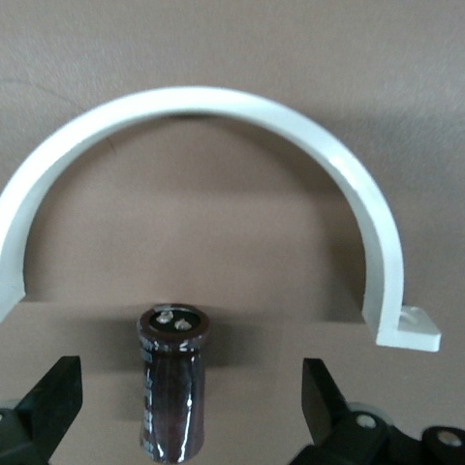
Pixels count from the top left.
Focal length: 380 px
(1) If the dark electrolytic capacitor located at [171, 329] and the white half-round clamp located at [396, 325] are sorted by x with reverse=False, which ends up last, the dark electrolytic capacitor located at [171, 329] or the white half-round clamp located at [396, 325]?
Solution: the white half-round clamp
(2) If the dark electrolytic capacitor located at [171, 329] were stacked directly on top of the white half-round clamp located at [396, 325], which way would the dark electrolytic capacitor located at [171, 329] have to shift sideways in the image: left or right?
Solution: right
